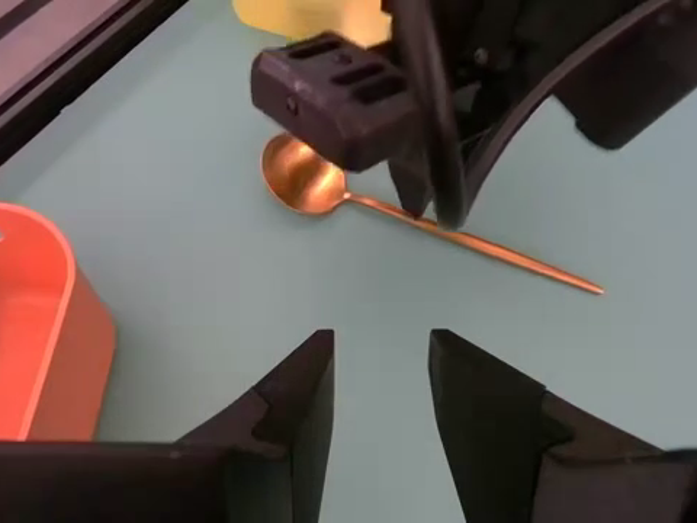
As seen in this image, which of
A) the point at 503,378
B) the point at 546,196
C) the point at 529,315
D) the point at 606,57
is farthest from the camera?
the point at 546,196

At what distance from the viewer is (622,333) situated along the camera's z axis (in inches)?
10.32

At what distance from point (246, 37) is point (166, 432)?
10.53 inches

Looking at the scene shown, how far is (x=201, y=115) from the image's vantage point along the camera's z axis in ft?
1.00

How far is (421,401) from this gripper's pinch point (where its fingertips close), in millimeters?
143

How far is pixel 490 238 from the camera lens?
28.0 centimetres

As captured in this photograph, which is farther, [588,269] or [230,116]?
[230,116]

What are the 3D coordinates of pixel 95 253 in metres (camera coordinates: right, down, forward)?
(-0.143, -0.004, 0.260)

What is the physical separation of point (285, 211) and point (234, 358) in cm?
9.0

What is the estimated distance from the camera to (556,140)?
314 mm

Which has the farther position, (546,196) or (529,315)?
(546,196)

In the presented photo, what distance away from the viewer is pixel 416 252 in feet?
0.90

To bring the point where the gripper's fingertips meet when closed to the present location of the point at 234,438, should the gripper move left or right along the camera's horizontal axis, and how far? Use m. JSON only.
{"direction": "left", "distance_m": 0.022}

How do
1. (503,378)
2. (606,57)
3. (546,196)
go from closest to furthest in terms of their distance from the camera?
(503,378) < (606,57) < (546,196)

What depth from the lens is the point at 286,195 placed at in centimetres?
26.5

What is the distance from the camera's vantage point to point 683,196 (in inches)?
11.89

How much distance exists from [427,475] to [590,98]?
0.18 m

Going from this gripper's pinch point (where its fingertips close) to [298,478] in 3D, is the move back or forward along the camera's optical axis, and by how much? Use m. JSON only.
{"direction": "back", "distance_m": 0.047}

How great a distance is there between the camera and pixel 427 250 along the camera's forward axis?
0.901 ft

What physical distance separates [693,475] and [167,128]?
314mm

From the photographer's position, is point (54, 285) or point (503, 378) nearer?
point (503, 378)

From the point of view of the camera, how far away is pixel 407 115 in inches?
5.65

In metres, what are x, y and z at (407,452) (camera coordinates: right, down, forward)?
(0.029, 0.093, 0.229)

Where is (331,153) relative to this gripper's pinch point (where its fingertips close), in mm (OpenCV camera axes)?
(-13, -54, 37)

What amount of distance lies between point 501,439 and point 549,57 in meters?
0.14

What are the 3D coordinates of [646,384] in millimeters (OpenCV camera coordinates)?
(159, 65, 251)

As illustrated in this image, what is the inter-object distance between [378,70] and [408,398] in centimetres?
16.0
